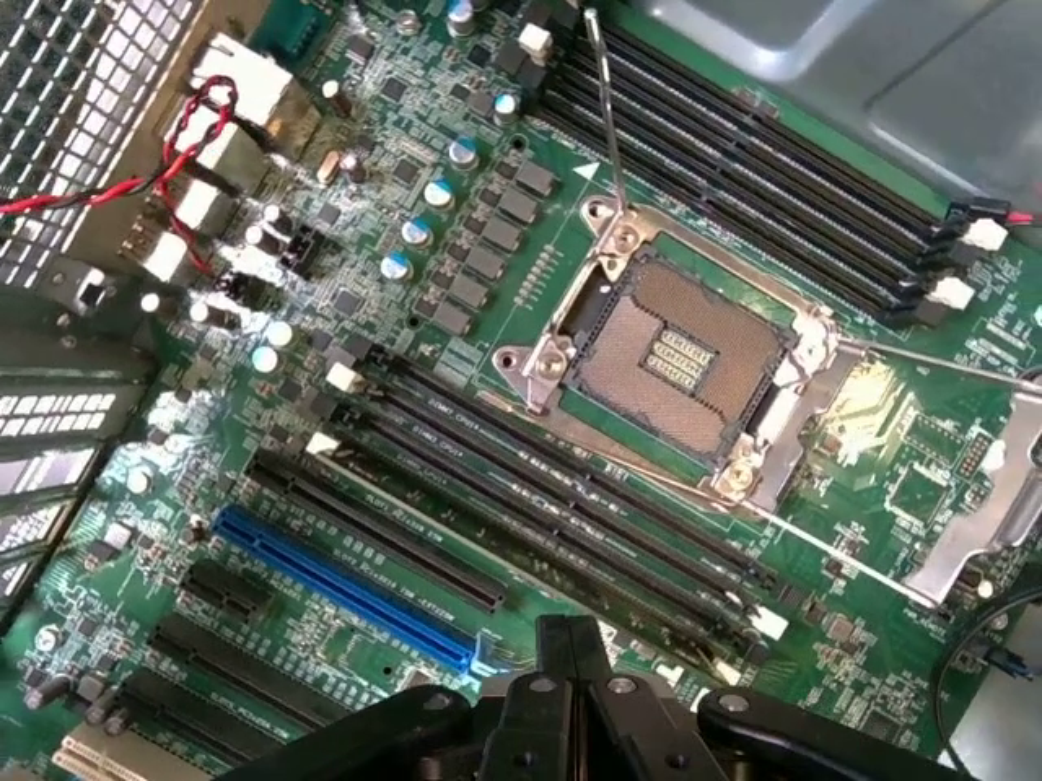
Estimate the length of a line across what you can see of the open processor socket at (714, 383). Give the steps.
Physical span ~ 8.5 cm
Edges: (565, 296), (799, 433)
Apparent span = sqrt((799 - 565)**2 + (433 - 296)**2) = 271 px
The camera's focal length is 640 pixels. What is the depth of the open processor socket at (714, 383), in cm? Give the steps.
Depth = focal length * physical span / apparent span = 640 * 8.5 / 271 = 20.1 cm
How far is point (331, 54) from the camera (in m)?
0.205
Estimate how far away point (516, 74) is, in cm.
20.1
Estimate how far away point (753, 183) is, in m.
0.205
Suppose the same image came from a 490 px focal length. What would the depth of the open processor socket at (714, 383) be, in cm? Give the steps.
Depth = focal length * physical span / apparent span = 490 * 8.5 / 271 = 15.4 cm
